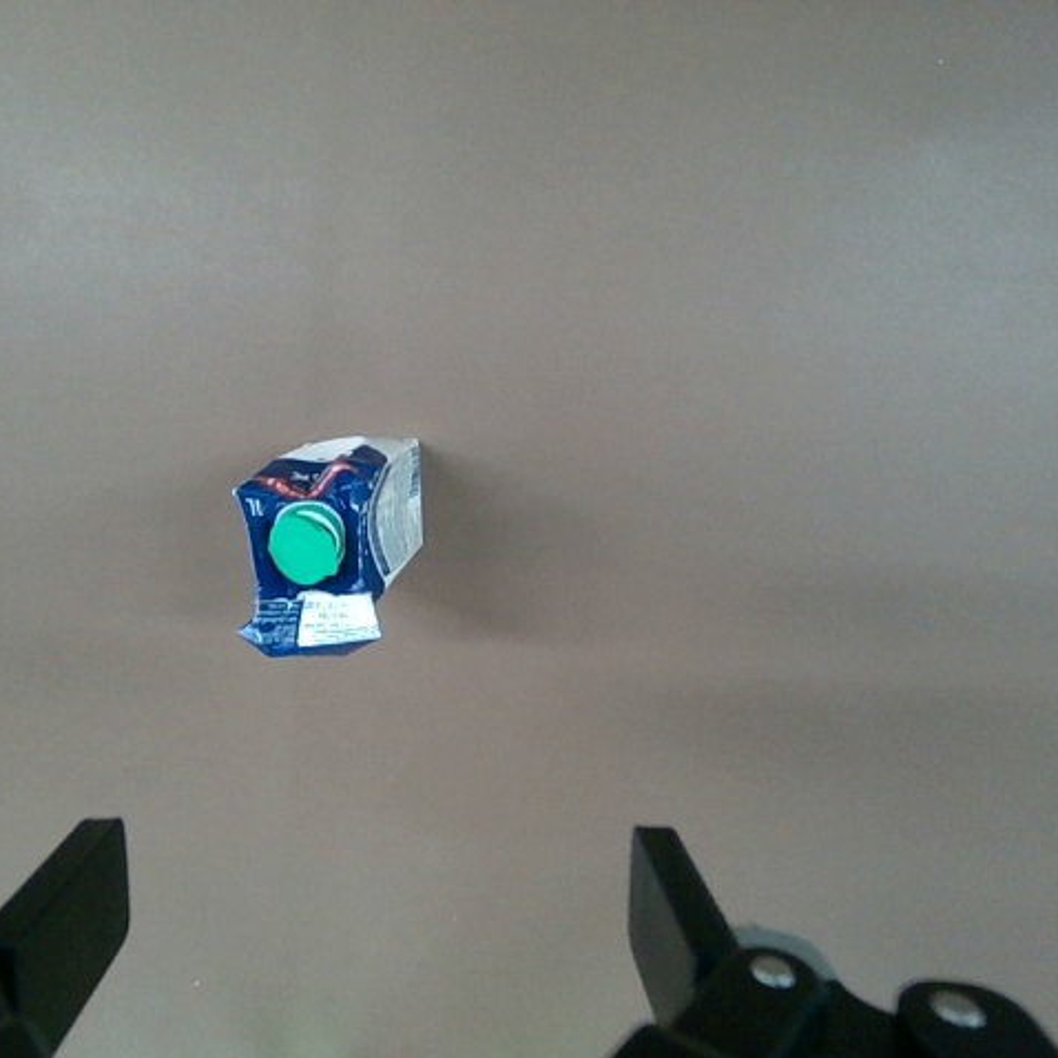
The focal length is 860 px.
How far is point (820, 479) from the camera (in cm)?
53.4
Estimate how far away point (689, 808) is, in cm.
58.7
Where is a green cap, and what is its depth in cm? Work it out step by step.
Position in the image: (308, 532)
Edges: (306, 501), (306, 585)
Size in the image = 585 - 501 = 84 px
Real size ≈ 3.6 cm
Depth = focal length · real size / size in the image = 860 · 3.6 / 84 = 36.9 cm
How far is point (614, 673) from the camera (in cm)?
57.0
